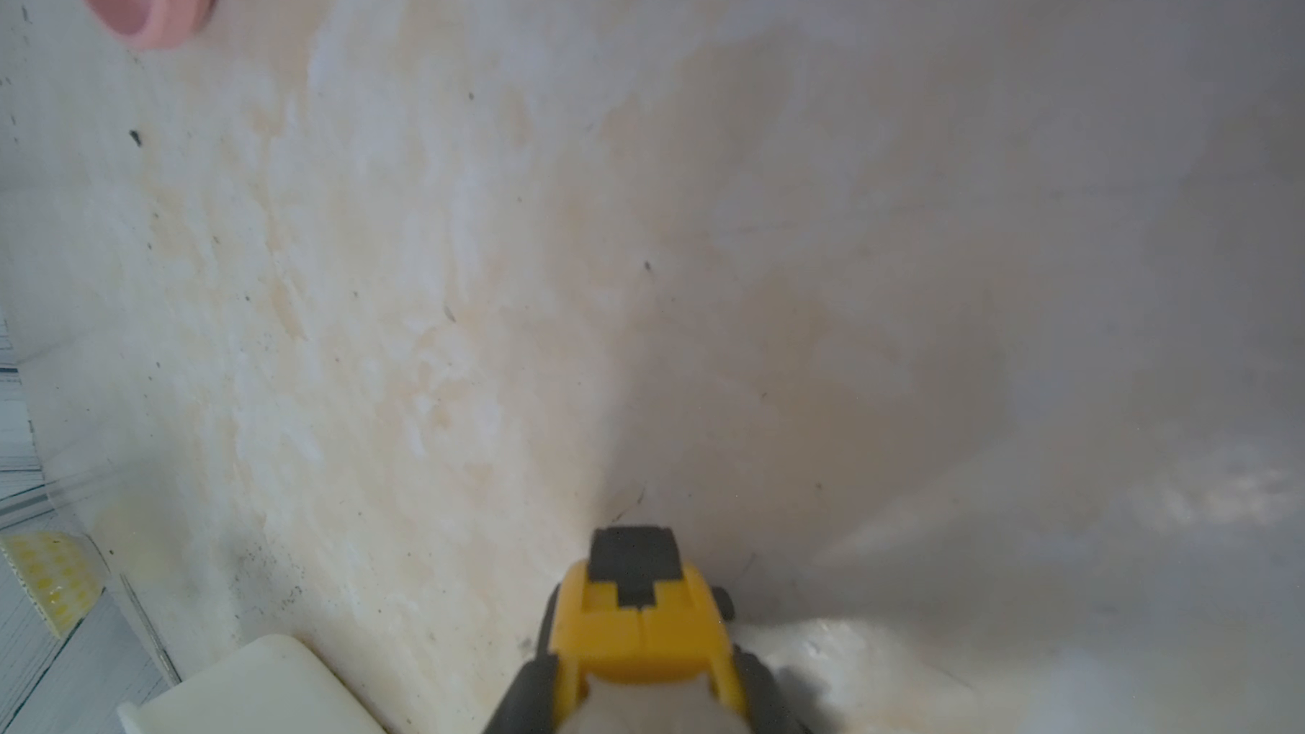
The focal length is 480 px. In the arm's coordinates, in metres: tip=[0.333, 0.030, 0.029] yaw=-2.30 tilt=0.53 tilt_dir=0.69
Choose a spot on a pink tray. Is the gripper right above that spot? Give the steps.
Pink tray: at (151, 14)
Spot straight below the gripper: (683, 603)
Error right in the image ≈ -0.144 m
Error up in the image ≈ 0.118 m
Image right, in the arm's axes = (cos(yaw), sin(yaw)) = (cos(-2.30), sin(-2.30)) = (-0.666, -0.746)
Image up, in the arm's axes = (-sin(yaw), cos(yaw)) = (0.746, -0.666)
Move = error right × image right + error up × image up = -0.144 × (-0.666, -0.746) + 0.118 × (0.746, -0.666) = (0.184, 0.029) m
Goal = tip + move = (0.333, 0.030) + (0.184, 0.029) = (0.517, 0.059) m
Distance to move = √(0.184² + 0.029²) = 0.186 m
Lined up (within 0.02 m)? 0.186 ≥ 0.02, so no
